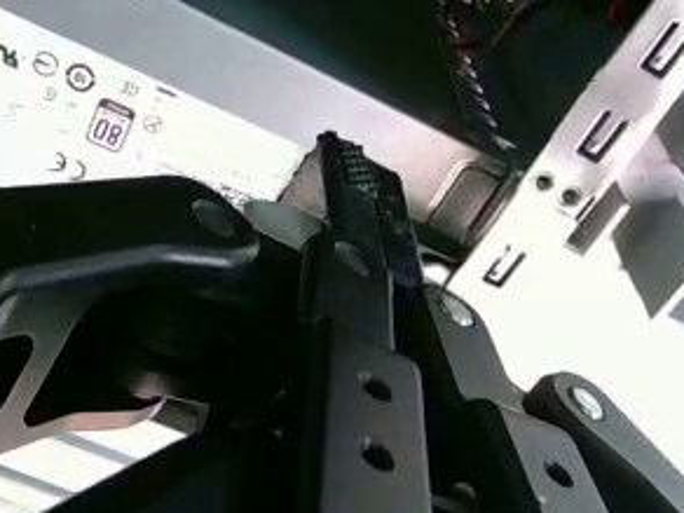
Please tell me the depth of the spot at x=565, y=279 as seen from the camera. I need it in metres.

0.427 m

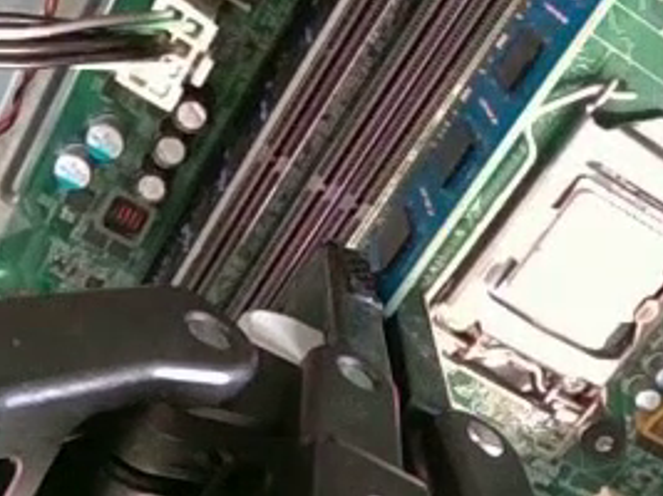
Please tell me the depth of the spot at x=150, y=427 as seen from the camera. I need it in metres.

0.108 m

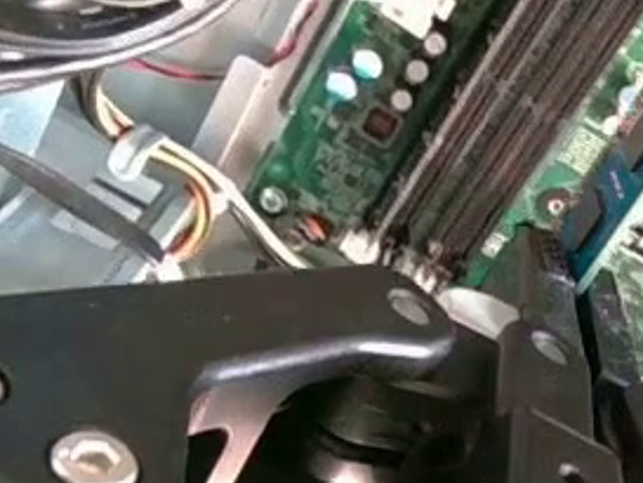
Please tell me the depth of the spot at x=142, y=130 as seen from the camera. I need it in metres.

0.269 m

